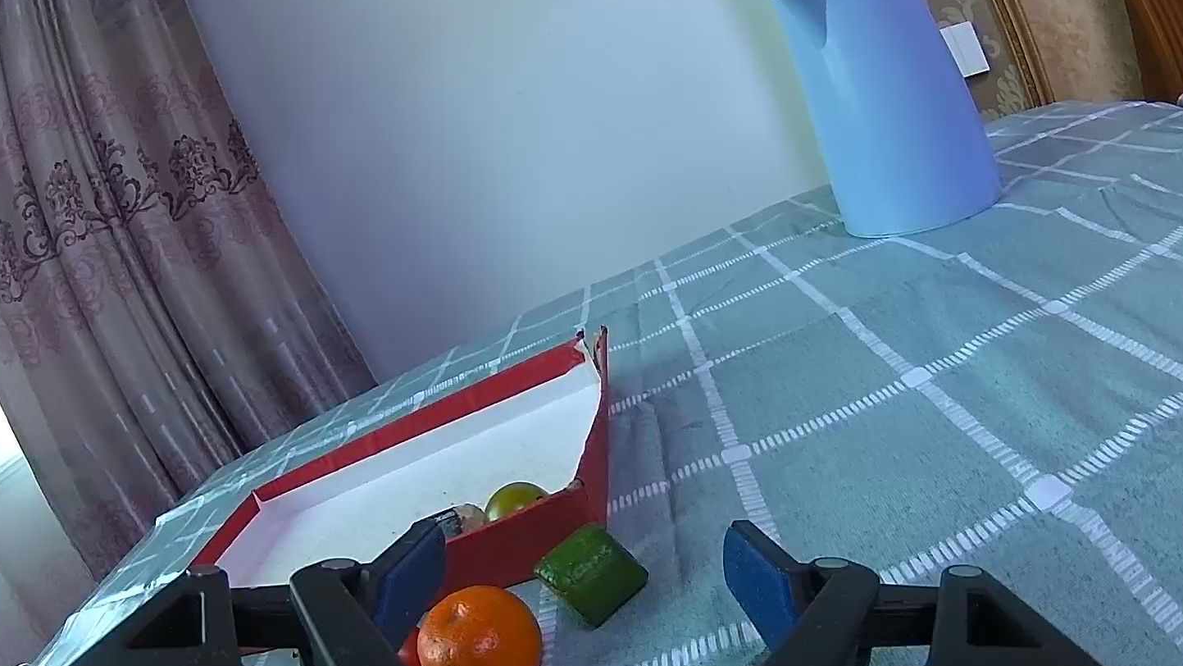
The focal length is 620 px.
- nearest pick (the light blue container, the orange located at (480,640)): the orange
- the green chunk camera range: 202 millimeters
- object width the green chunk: 31 millimeters
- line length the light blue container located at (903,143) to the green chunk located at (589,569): 385 millimeters
